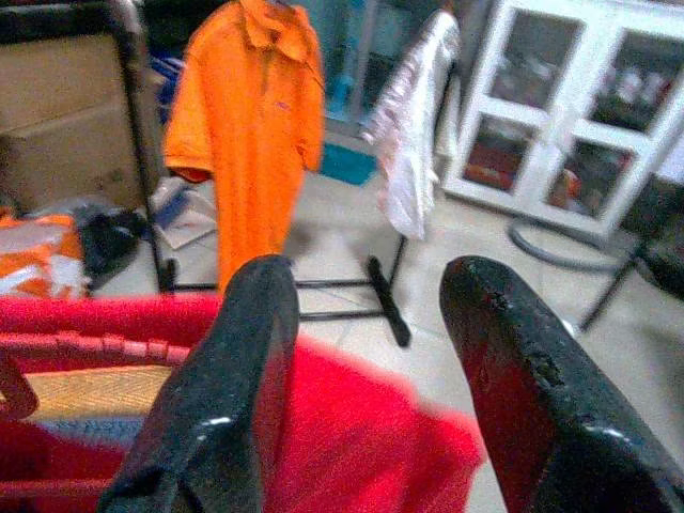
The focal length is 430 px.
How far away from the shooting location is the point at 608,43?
1.281 metres

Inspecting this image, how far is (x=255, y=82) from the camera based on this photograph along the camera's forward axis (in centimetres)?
86.8

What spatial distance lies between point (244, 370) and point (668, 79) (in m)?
1.639

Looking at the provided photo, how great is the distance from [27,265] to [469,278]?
1.079 metres

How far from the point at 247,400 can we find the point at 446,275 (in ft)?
0.203

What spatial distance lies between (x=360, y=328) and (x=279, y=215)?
0.381m

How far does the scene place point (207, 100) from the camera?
0.793 meters

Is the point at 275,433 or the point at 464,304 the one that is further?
the point at 464,304

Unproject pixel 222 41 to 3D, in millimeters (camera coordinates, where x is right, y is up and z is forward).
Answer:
(-212, 378, 767)

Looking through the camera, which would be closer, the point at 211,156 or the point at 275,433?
the point at 275,433

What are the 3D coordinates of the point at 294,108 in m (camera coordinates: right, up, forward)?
(-0.107, 0.328, 0.979)

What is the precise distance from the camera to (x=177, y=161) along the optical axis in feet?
2.526

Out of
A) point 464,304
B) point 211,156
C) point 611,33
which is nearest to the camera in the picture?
point 464,304

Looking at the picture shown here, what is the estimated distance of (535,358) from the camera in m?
0.064

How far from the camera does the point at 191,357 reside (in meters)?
0.064

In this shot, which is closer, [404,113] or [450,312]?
[450,312]

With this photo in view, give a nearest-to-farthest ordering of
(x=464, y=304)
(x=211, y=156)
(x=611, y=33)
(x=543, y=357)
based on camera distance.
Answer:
1. (x=543, y=357)
2. (x=464, y=304)
3. (x=211, y=156)
4. (x=611, y=33)

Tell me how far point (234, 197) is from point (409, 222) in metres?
0.370

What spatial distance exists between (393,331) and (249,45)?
0.767 metres

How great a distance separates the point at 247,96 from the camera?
0.853 metres

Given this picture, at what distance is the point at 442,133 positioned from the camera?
0.953 m

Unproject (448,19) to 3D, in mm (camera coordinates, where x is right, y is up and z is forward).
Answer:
(204, 446, 819)

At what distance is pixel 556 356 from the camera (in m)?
0.063
